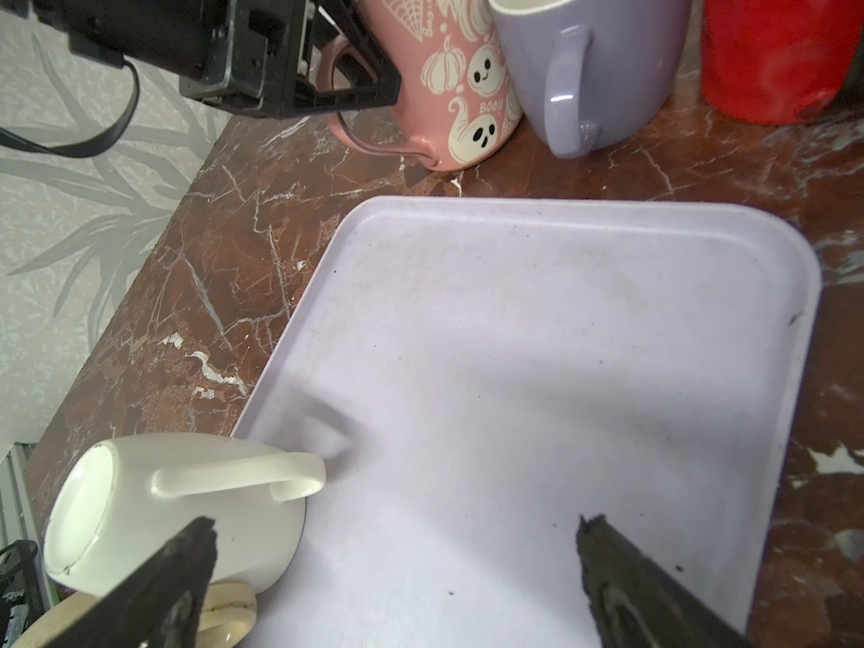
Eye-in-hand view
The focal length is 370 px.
In pixel coordinates where y counts downward from the top row, which of the white mug located at (156, 516) or the pink ghost-print mug located at (471, 112) has the smaller y value? the pink ghost-print mug
If this photo were flipped horizontally, which side of the pink ghost-print mug located at (471, 112) would the white mug located at (156, 516) appear on, left or right? right
Rotating the image by a full turn, which half holds the white mug located at (156, 516), left or right? left
